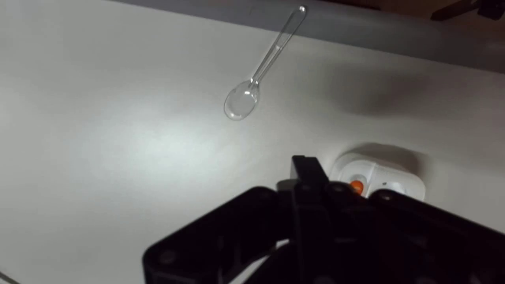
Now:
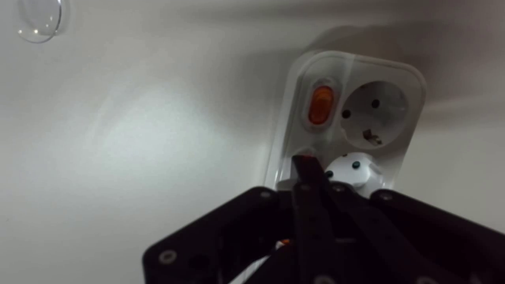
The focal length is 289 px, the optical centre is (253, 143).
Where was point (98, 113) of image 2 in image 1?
[245, 166]
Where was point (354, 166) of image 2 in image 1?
hidden
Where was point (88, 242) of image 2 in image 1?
hidden
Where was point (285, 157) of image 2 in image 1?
hidden
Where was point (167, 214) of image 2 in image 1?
hidden
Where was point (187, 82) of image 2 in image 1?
hidden
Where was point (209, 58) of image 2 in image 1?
[328, 155]
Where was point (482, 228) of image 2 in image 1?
on the gripper
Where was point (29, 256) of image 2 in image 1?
[150, 242]
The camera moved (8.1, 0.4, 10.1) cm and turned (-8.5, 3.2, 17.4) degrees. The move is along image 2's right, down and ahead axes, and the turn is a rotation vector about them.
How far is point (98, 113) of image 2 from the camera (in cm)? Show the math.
Match in image 1: (245, 166)
Lens distortion: small
Without the rotation = (245, 166) rotated by (8.5, -3.2, -17.4) degrees = (230, 127)
Disparity in x = 230 − 98 = 132 px
Pixels from centre = 230 − 253 = -23 px
Depth = (focal length × move right − pixels from centre × move ahead) ÷ disparity = (289 × 8.1 − (-23) × 10.1) ÷ 132 = (2340.9 − (-232.3)) ÷ 132 = 2573.2 ÷ 132 = 19.5 cm
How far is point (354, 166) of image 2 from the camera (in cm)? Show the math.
Match in image 1: hidden, so can't triangulate
Depth ≈ 17.7 cm
